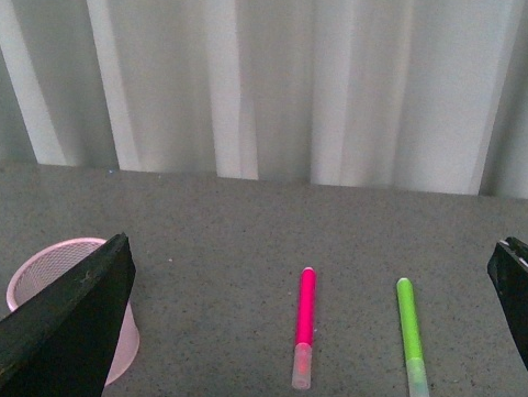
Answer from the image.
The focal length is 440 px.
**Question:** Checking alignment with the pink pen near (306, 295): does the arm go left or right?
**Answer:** right

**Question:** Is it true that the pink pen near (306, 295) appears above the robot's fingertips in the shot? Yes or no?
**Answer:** no

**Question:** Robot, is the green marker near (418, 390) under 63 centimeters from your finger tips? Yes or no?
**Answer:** yes

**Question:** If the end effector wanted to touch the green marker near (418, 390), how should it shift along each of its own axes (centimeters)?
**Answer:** right by 11.4 centimeters, down by 27.6 centimeters, forward by 13.3 centimeters

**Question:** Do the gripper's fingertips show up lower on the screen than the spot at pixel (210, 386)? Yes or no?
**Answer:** no

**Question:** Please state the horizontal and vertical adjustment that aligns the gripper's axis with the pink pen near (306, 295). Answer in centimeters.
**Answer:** right by 2.9 centimeters, down by 27.7 centimeters

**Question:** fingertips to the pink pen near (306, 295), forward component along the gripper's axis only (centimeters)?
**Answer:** about 23.4 centimeters

